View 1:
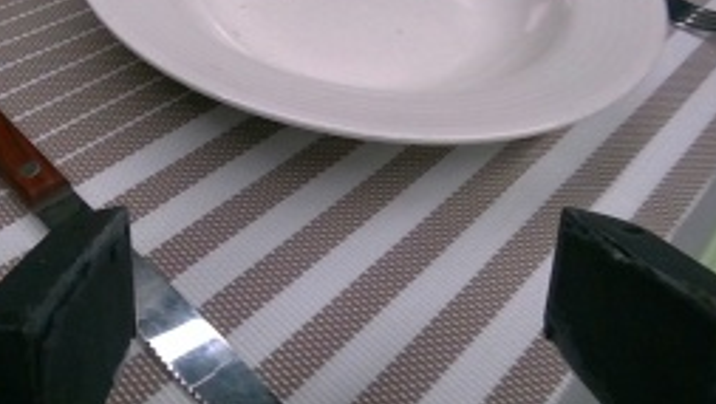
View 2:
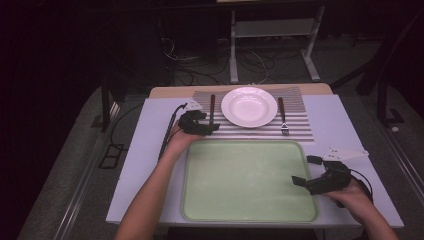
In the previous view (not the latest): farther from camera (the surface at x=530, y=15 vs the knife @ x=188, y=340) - The surface at x=530, y=15
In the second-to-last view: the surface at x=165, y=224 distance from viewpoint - 17 centimetres
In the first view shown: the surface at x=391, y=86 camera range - 22 centimetres
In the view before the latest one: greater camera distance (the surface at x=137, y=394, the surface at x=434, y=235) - The surface at x=434, y=235
